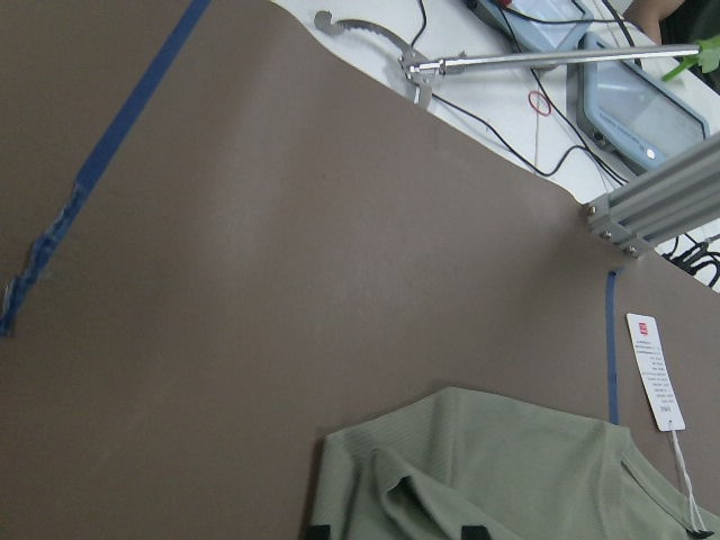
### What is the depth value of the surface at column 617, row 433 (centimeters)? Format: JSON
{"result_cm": 41}

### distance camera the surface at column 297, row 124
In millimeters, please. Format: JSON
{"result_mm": 345}

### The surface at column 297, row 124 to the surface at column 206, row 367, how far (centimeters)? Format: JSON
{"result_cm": 17}

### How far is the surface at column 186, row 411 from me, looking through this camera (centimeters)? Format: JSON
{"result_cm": 25}

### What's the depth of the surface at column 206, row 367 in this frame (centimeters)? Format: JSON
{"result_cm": 27}

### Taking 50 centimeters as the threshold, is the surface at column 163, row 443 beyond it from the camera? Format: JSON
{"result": false}

